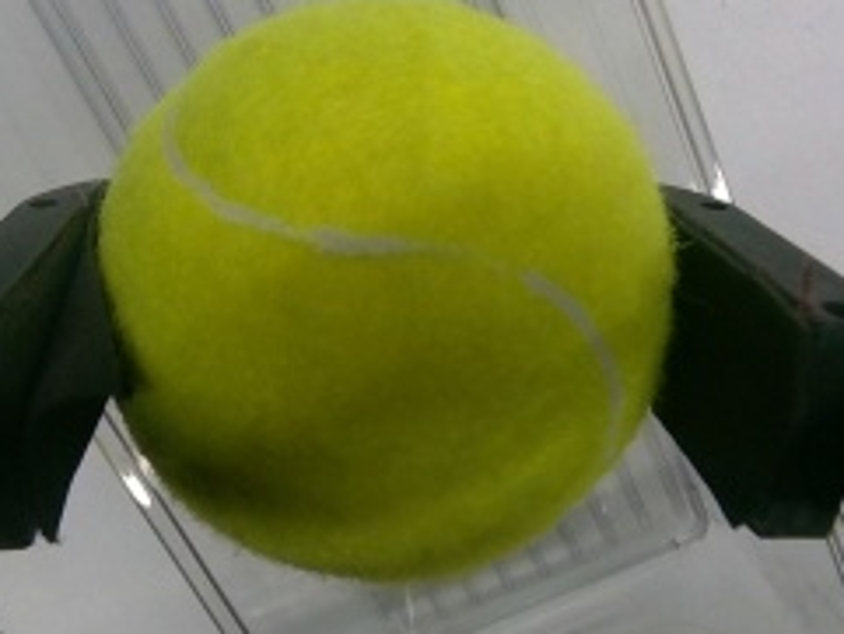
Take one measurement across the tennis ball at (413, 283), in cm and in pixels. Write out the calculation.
Physical size ≈ 5.7 cm
Edges: (124, 332), (669, 241)
Size in pixels = √((669 - 124)² + (332 - 241)²) = 553 px
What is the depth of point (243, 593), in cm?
20.9
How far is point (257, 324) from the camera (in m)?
0.068
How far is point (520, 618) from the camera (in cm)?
21.3
